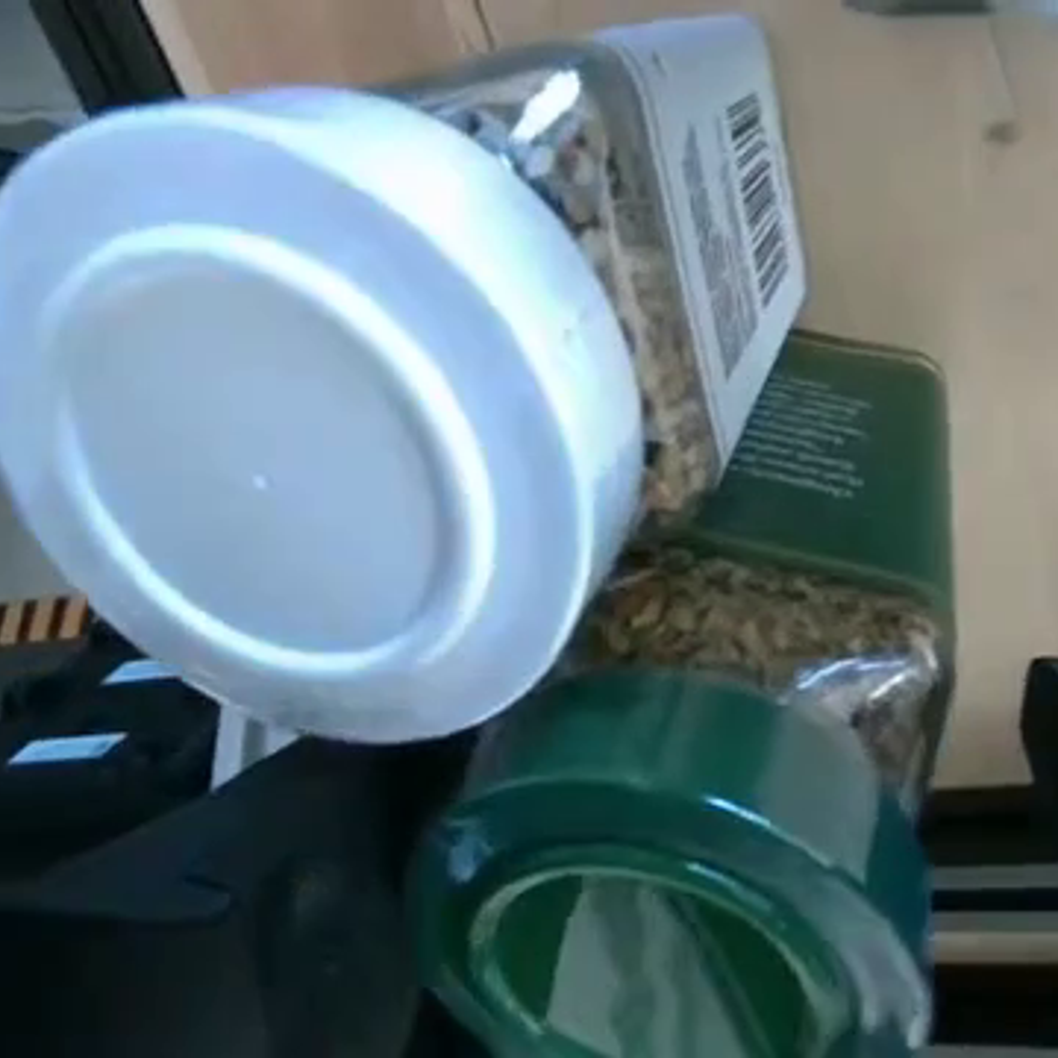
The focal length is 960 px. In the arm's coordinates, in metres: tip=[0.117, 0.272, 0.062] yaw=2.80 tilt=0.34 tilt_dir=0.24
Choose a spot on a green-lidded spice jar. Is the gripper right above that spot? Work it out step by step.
Green-lidded spice jar: at (697, 853)
Spot straight below the gripper: (763, 692)
Offset right in the image ≈ 0.003 m
Offset up in the image ≈ 0.016 m (measured in the arm's xy plane; from this camera angle, the point appears below the landing spot)
Image right, in the arm's axes = (cos(yaw), sin(yaw)) = (cos(2.80), sin(2.80)) = (-0.942, 0.335)
Image up, in the arm's axes = (-sin(yaw), cos(yaw)) = (-0.335, -0.942)
Move = offset right × image right + offset up × image up = 0.003 × (-0.942, 0.335) + 0.016 × (-0.335, -0.942) = (-0.008, -0.014) m
Target = tip + move = (0.117, 0.272) + (-0.008, -0.014) = (0.109, 0.258) m
Length of the move = √((-0.008)² + (-0.014)²) = 0.016 m
Lined up (within 0.02 m)? 0.016 < 0.02, so yes
